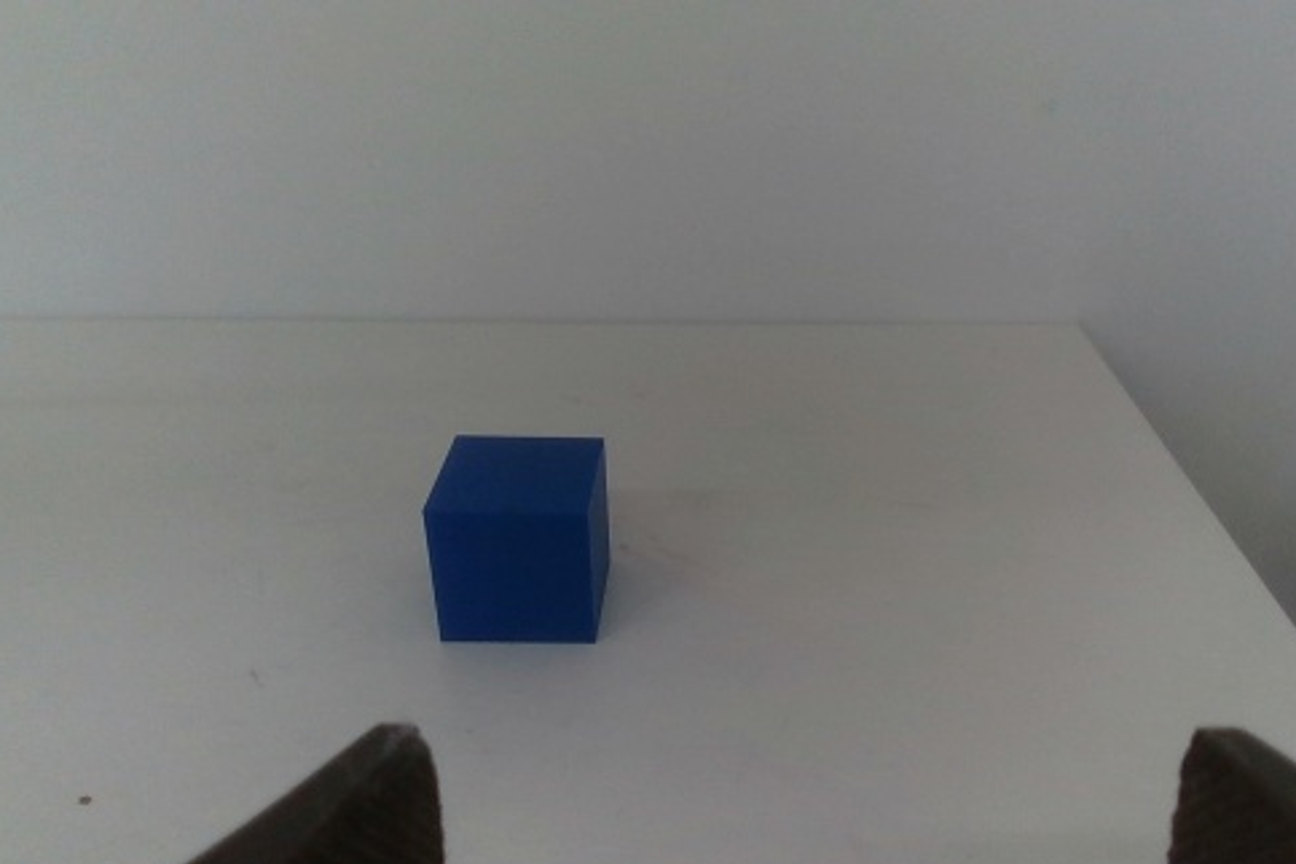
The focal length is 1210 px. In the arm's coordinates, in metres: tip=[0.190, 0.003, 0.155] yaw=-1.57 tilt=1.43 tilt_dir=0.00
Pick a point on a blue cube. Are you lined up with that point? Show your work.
Blue cube: at (516, 540)
Spot straight below the gripper: below the image
Gap right in the image ≈ -0.076 m
Gap up in the image ≈ 0.240 m
Image right, in the arm's axes = (cos(yaw), sin(yaw)) = (cos(-1.57), sin(-1.57)) = (0.001, -1.000)
Image up, in the arm's axes = (-sin(yaw), cos(yaw)) = (1.000, 0.001)
Move = gap right * image right + gap up * image up = -0.076 * (0.001, -1.000) + 0.240 * (1.000, 0.001) = (0.240, 0.076) m
New position = tip + move = (0.190, 0.003) + (0.240, 0.076) = (0.430, 0.079) m
Length of the move = sqrt(0.240^2 + 0.076^2) = 0.252 m
Lined up (within 0.02 m)? 0.252 >= 0.02, so no
